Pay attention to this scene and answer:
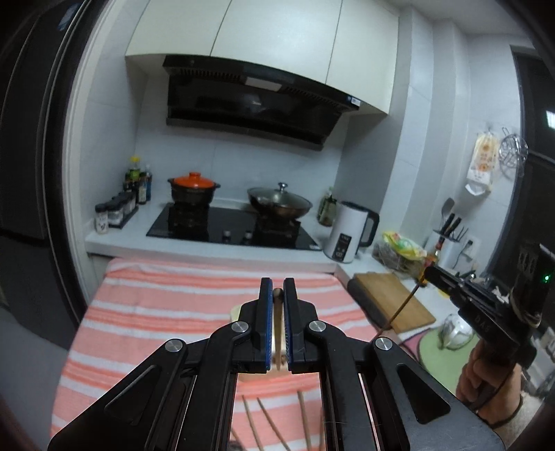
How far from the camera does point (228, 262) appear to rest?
74.3 cm

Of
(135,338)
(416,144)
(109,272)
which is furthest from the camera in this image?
(416,144)

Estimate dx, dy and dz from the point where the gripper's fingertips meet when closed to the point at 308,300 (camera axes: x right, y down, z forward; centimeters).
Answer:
(11.2, 20.7, 56.5)

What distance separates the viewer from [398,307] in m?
0.599

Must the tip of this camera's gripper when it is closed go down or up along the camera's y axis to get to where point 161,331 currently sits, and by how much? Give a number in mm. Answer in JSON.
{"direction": "down", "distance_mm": 219}

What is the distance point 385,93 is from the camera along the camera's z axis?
82.6cm

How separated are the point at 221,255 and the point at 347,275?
0.489 metres

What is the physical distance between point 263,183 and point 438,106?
1133 mm

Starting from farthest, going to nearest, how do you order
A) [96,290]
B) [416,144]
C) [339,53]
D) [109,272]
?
1. [416,144]
2. [339,53]
3. [96,290]
4. [109,272]

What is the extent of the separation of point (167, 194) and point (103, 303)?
0.843 metres

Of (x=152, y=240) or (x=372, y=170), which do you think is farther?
(x=372, y=170)

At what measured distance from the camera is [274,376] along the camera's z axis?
15.57 inches

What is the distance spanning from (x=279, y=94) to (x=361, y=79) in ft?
1.345

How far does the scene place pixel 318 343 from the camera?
0.069 metres

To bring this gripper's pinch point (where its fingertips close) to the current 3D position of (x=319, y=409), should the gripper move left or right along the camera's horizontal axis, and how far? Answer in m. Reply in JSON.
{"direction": "right", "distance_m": 0.095}

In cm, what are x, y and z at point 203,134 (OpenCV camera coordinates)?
(-40.2, -53.2, 106.9)

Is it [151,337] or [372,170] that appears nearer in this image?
[151,337]

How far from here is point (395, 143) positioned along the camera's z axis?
2.794 feet

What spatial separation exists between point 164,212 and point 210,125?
53.5cm

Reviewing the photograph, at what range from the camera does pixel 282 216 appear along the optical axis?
0.965m

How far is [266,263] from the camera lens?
0.785m

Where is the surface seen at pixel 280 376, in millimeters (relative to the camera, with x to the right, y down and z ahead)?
(13, 331, 402)

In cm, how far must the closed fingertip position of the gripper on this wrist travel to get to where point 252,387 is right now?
38.8

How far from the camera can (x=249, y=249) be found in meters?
0.829

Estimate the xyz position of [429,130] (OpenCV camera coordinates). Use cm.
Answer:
(80.5, -51.4, 80.9)

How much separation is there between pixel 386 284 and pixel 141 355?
836mm

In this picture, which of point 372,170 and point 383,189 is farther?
point 372,170
